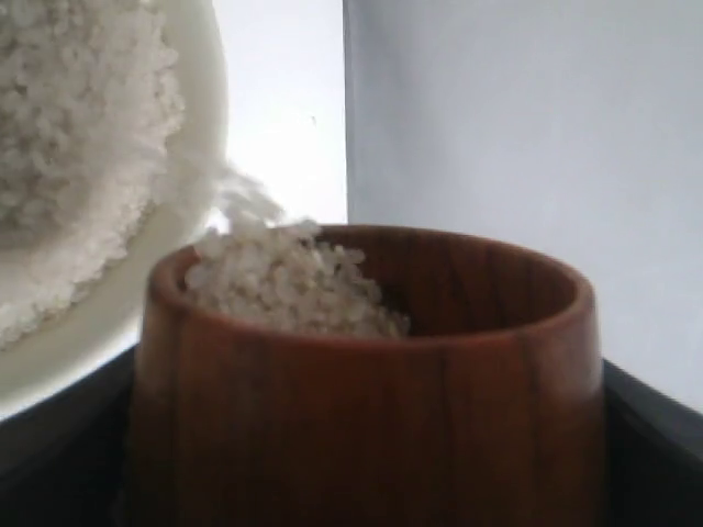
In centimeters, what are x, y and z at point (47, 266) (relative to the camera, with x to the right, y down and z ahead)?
(-7.4, 0.6, 13.4)

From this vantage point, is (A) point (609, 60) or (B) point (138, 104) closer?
(B) point (138, 104)

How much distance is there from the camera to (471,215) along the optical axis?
0.375 meters

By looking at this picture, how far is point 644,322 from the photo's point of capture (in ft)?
1.085

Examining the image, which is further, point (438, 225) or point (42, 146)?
point (438, 225)

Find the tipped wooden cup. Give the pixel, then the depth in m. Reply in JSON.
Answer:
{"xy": [363, 417], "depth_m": 0.063}

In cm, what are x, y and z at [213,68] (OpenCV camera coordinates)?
(-3.9, -5.0, 15.6)

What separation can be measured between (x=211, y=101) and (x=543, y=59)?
0.225 metres

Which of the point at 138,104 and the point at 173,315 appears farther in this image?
the point at 138,104

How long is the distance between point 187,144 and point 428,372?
120 millimetres

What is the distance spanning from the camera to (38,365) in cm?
13.2

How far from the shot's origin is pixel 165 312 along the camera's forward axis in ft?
0.249

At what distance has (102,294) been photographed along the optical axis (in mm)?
148

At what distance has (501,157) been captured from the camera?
34.9 cm

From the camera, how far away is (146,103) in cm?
14.7

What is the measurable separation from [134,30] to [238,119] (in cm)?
11.3

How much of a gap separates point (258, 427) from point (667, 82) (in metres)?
0.297

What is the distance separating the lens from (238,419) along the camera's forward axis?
0.066 metres
